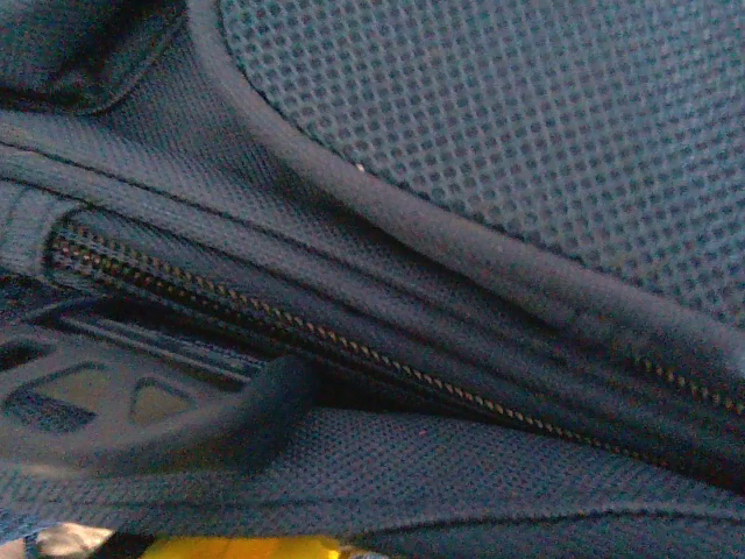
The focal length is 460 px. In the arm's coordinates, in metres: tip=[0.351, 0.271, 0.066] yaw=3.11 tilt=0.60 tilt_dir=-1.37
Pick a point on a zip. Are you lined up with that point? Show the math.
Zip: pixel (349, 349)
Going straight down, the gripper lands at: (379, 452)
Offset right in the picture ≈ -0.002 m
Offset up in the picture ≈ 0.021 m
Picture right, in the arm's axes = (cos(yaw), sin(yaw)) = (cos(3.11), sin(3.11)) = (-1.000, 0.032)
Picture up, in the arm's axes = (-sin(yaw), cos(yaw)) = (-0.032, -1.000)
Move = offset right × picture right + offset up × picture up = -0.002 × (-1.000, 0.032) + 0.021 × (-0.032, -1.000) = (0.001, -0.021) m
Target = tip + move = (0.351, 0.271) + (0.001, -0.021) = (0.352, 0.250) m
Distance to move = √(0.001² + (-0.021)²) = 0.021 m
Lined up (within 0.02 m)? 0.021 ≥ 0.02, so no
